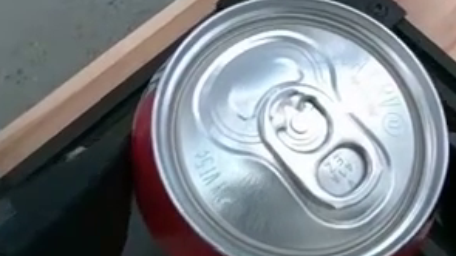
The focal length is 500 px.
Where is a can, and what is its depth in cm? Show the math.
Position in the image: (291, 128)
Opposite edges: (151, 86), (428, 224)
Apparent span = sqrt((428 - 151)^2 + (224 - 86)^2) = 309 px
Real span: about 5.2 cm
Distance from the camera = focal length * real span / apparent span = 500 * 5.2 / 309 = 8.4 cm
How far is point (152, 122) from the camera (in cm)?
8.7
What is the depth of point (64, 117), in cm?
20.9
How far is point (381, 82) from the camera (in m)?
0.092
